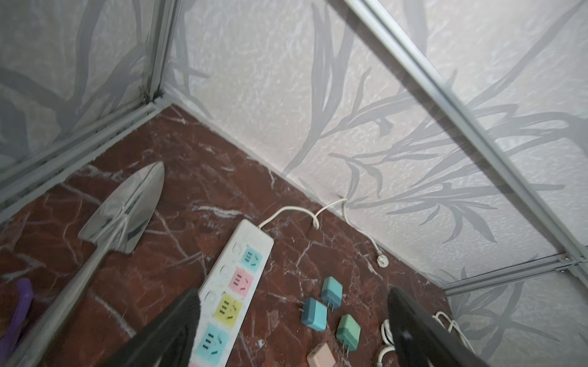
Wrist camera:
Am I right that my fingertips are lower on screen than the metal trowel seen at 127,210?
yes
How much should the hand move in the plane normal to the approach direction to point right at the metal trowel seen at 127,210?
left 0.253 meters, down 0.090 meters
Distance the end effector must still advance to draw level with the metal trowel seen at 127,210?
0.201 meters
